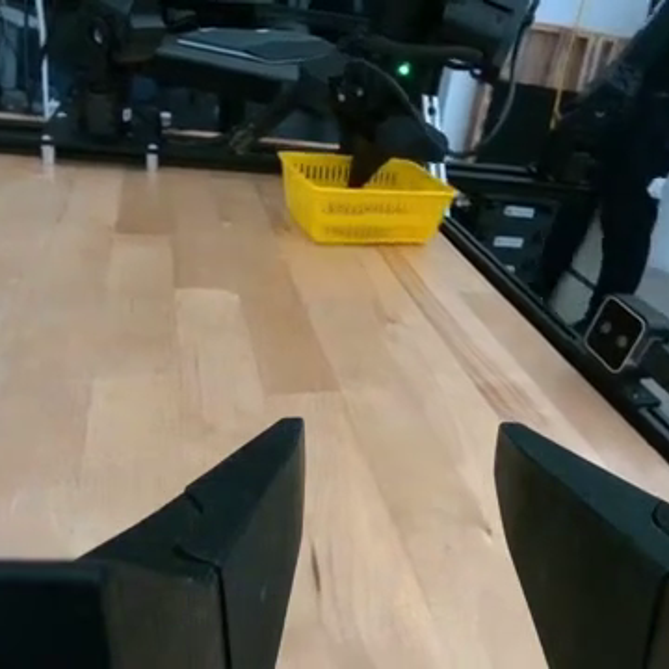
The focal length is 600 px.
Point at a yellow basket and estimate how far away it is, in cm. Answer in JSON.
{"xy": [391, 212], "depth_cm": 55.6}
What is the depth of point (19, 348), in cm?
34.5
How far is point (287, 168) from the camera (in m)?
0.60
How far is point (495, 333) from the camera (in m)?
0.45
